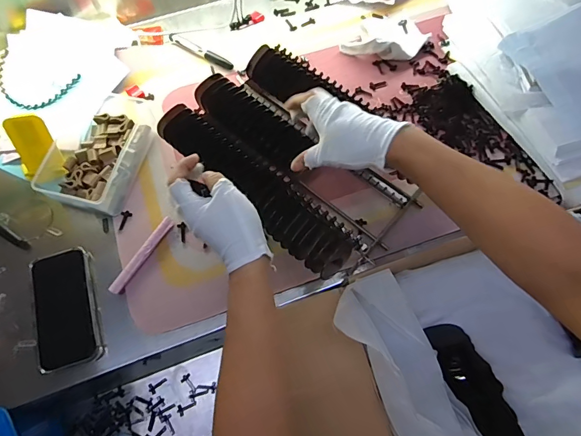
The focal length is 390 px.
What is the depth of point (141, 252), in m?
0.53
